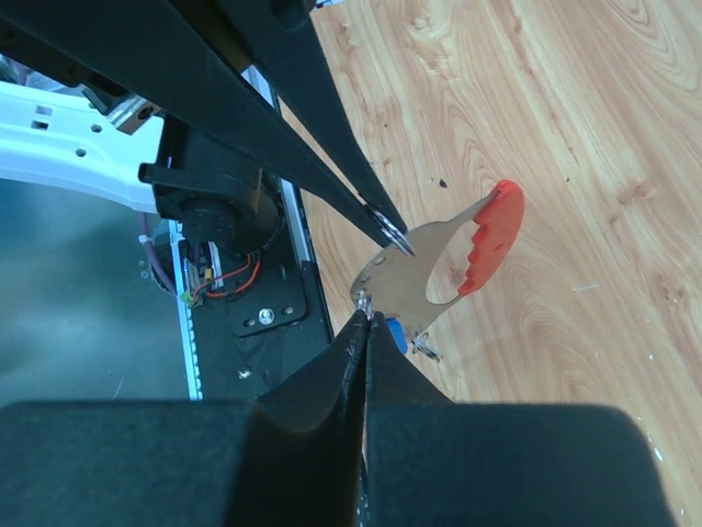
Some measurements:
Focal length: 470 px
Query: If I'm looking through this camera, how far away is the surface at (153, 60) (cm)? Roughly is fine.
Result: The distance between the lens and the surface at (153, 60) is 10 centimetres.
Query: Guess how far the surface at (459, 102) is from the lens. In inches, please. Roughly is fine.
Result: From the viewpoint of this photo, the surface at (459, 102) is 18 inches away.
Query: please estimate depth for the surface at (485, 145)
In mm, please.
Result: The depth of the surface at (485, 145) is 432 millimetres.
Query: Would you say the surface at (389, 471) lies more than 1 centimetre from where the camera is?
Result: Yep
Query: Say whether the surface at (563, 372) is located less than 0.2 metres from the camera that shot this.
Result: Nope
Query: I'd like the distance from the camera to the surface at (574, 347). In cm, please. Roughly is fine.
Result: The surface at (574, 347) has a depth from the camera of 36 centimetres.
